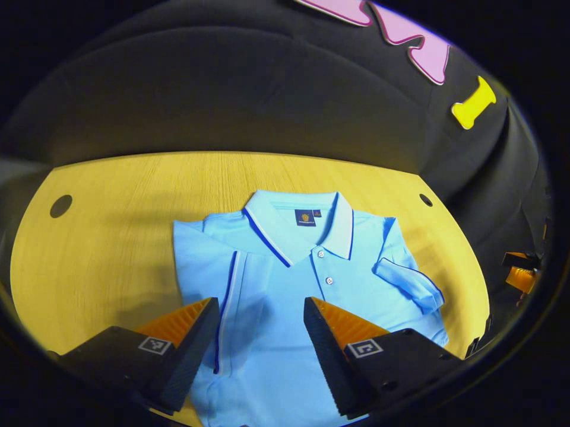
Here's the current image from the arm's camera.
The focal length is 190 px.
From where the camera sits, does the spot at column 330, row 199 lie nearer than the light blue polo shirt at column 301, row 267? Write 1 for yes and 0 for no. 0
